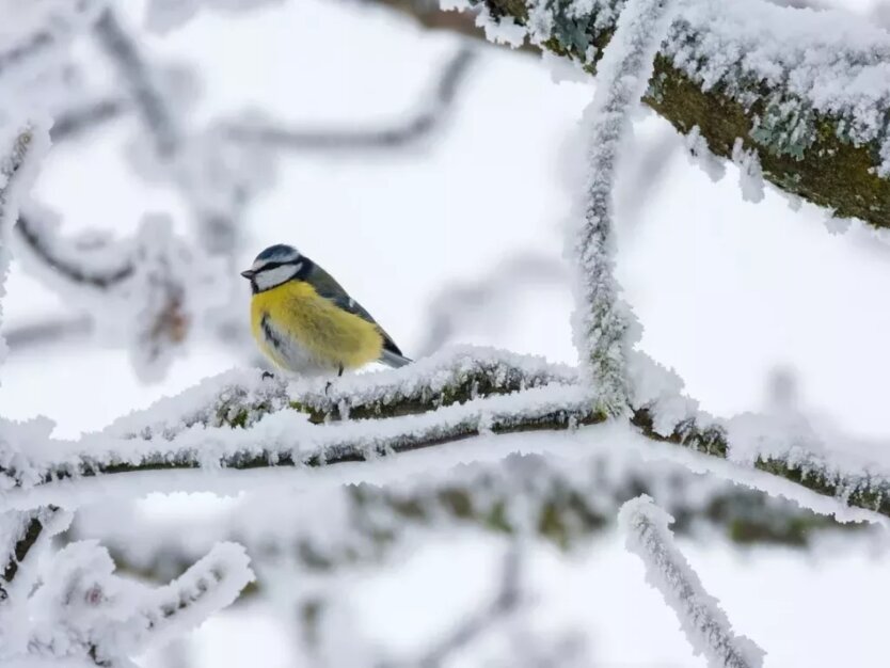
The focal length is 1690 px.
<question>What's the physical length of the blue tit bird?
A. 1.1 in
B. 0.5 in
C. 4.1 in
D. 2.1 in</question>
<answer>C</answer>
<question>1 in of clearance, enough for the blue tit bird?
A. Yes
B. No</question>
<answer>B</answer>
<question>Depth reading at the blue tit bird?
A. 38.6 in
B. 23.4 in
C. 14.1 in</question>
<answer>A</answer>
